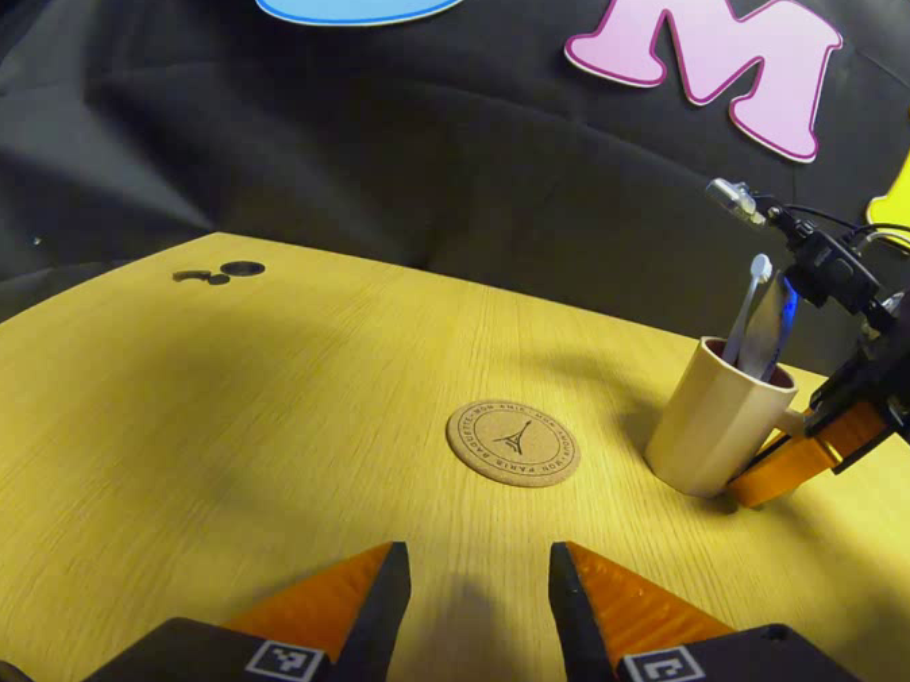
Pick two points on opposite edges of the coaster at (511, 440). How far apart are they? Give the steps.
True span ≈ 9.2 cm
Opposite edges: (448, 422), (575, 464)
Span in pixels = √((575 - 448)² + (464 - 422)²) = 134 px
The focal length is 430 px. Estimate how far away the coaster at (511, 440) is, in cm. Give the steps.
Depth = focal length · true span / span in pixels = 430 · 9.2 / 134 = 29.5 cm
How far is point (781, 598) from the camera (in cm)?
18.3
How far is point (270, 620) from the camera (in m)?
0.08
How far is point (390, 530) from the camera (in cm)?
19.5
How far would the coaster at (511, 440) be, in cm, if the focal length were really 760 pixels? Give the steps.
Depth = focal length · true span / span in pixels = 760 · 9.2 / 134 = 52.2 cm
